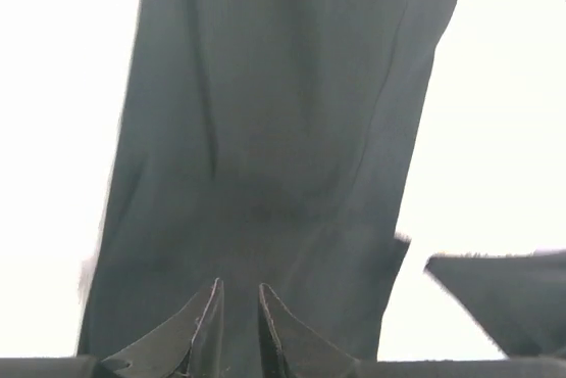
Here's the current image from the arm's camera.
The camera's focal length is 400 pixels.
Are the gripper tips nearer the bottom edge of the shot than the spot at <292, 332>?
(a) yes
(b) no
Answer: (b) no
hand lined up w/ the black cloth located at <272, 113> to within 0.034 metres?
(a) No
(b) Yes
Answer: (b) Yes
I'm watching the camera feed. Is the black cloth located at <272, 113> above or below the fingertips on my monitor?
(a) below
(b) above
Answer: (b) above
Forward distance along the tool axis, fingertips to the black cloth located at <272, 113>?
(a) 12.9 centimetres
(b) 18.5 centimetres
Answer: (a) 12.9 centimetres
